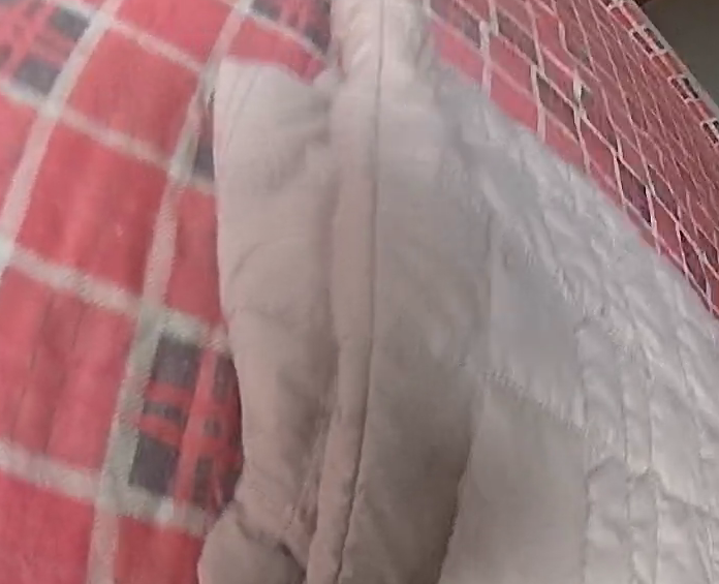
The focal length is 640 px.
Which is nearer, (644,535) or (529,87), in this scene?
(644,535)

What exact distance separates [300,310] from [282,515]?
0.169 feet

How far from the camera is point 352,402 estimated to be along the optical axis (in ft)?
0.48

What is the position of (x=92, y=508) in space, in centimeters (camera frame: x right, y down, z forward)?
(-6.4, 4.8, 13.3)

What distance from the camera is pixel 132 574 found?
131mm

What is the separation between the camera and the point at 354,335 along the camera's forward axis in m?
0.15

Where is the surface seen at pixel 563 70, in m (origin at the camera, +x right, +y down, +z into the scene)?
(0.155, -0.180, 0.457)

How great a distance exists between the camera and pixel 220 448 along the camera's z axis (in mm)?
161

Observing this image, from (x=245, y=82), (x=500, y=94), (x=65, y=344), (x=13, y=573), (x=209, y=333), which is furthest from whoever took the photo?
(x=500, y=94)

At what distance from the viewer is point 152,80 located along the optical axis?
202mm

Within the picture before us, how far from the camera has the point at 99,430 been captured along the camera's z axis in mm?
143

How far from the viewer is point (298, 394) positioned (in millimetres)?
147

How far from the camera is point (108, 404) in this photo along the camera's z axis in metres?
0.15

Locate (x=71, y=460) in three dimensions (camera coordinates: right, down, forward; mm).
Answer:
(-69, 37, 135)

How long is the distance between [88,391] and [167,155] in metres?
0.08

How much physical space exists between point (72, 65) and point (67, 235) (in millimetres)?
66

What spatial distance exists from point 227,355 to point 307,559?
6.7 cm

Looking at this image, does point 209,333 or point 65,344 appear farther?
point 209,333

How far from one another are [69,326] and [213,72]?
11.6cm

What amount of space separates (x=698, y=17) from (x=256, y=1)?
244.8cm

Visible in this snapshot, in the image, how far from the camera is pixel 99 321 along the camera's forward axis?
6.13 inches

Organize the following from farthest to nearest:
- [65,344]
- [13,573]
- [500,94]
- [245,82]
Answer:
[500,94]
[245,82]
[65,344]
[13,573]
